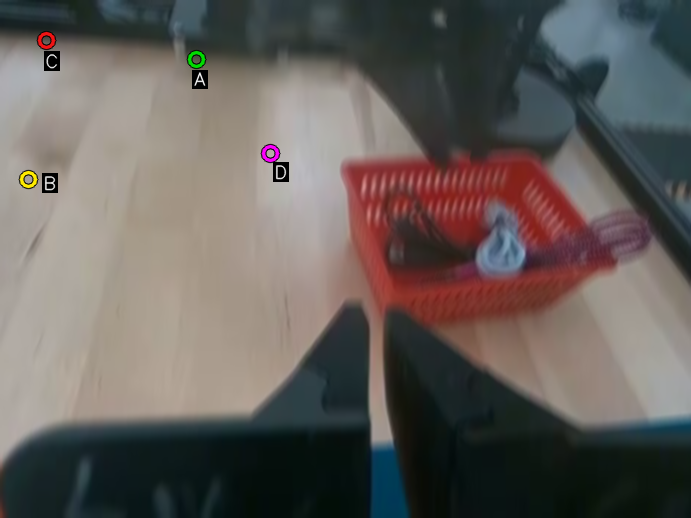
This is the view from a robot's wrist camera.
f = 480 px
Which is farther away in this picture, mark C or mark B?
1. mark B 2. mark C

2. mark C

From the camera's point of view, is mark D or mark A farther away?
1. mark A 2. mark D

1. mark A

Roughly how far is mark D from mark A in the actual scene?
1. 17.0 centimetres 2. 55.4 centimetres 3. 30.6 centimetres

1. 17.0 centimetres

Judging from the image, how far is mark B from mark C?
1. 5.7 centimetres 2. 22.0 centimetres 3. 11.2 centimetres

2. 22.0 centimetres

